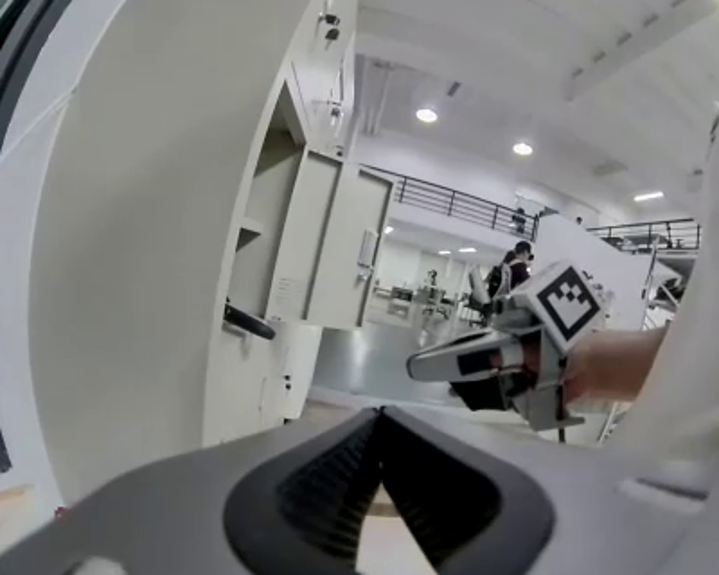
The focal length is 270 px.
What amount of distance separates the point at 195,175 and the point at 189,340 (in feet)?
0.72

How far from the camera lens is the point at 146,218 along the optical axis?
0.31 m

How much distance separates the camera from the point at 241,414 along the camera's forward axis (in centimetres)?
53.4

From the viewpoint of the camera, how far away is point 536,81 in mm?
1530

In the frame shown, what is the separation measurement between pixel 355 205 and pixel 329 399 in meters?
1.49

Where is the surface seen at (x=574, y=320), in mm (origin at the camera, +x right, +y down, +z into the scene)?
(191, 31, 203)

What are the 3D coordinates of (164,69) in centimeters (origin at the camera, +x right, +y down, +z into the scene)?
(-30.2, -33.2, 29.4)

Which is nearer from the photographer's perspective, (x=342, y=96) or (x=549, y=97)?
(x=342, y=96)

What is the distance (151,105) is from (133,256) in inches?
8.91

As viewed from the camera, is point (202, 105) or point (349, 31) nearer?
point (202, 105)

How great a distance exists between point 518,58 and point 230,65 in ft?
7.02

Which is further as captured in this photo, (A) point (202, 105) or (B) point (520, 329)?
(A) point (202, 105)

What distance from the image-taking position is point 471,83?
1.79m

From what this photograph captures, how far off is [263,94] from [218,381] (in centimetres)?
42.2

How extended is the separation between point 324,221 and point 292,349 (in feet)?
2.01

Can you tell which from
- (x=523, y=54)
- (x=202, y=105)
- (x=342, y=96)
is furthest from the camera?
(x=523, y=54)

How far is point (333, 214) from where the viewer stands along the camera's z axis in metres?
0.64

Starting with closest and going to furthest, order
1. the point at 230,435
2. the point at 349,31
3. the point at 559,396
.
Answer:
the point at 559,396 → the point at 230,435 → the point at 349,31

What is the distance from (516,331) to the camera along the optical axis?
0.749 feet

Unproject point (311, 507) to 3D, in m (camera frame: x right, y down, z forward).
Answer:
(-0.014, 0.064, 0.066)

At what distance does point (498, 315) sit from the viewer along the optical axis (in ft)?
0.88

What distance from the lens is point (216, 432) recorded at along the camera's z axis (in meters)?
0.39

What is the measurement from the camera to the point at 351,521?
0.278 feet
